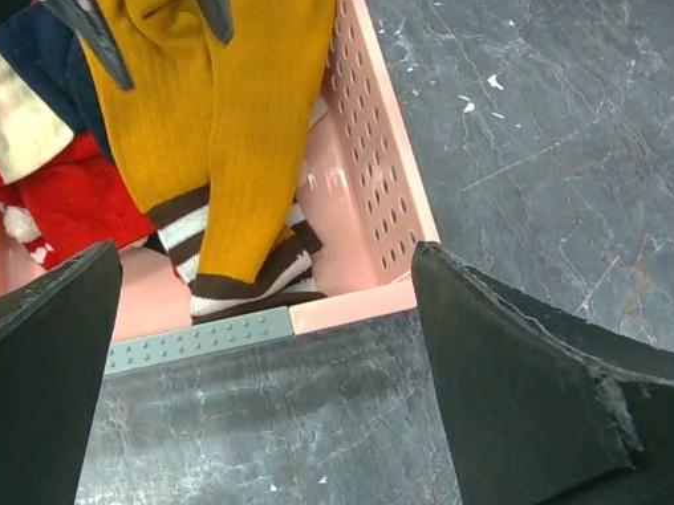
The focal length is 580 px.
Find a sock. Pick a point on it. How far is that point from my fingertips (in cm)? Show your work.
Where the fingertips would meet: pixel (265, 253), depth ≈ 15.0 cm
Sock: pixel (252, 77), depth ≈ 28.7 cm
Forward = object depth − fingertip depth = 28.7 − 15.0 = 13.7 cm
Right of the fingertips ≈ -0.8 cm
Down from the fingertips ≈ -7.2 cm
Distance = √(forward² + right² + down²) = √(13.7² + (-0.8)² + (-7.2)²) = 15.5 cm
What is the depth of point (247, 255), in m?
0.267
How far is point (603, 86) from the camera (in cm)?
35.2
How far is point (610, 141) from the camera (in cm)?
34.0
